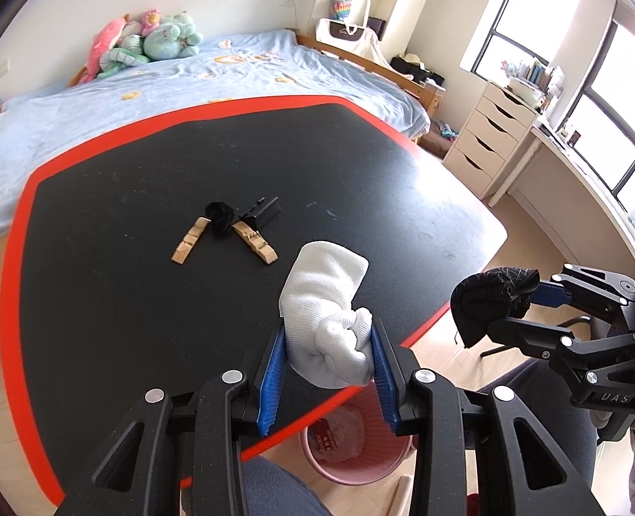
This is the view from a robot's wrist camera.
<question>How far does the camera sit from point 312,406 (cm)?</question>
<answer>18 cm, roughly.</answer>
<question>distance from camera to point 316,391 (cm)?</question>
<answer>Somewhere near 18 cm.</answer>
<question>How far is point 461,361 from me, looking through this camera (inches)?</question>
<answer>Approximately 29 in.</answer>
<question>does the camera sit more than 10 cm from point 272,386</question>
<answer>no</answer>
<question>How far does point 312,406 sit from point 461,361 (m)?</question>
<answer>The distance is about 0.76 m.</answer>
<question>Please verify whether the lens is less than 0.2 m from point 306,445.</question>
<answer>no</answer>
